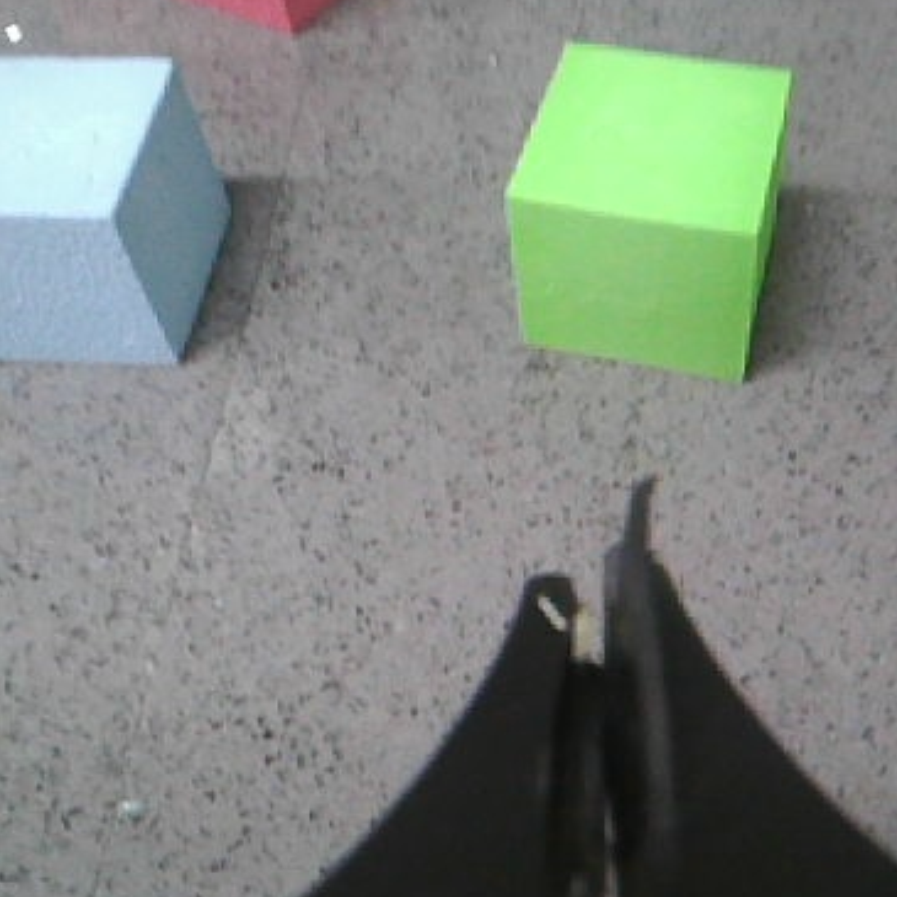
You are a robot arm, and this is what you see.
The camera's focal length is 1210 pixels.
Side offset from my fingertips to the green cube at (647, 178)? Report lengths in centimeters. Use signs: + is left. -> -1.2
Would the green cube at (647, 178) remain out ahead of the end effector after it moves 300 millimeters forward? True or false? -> False
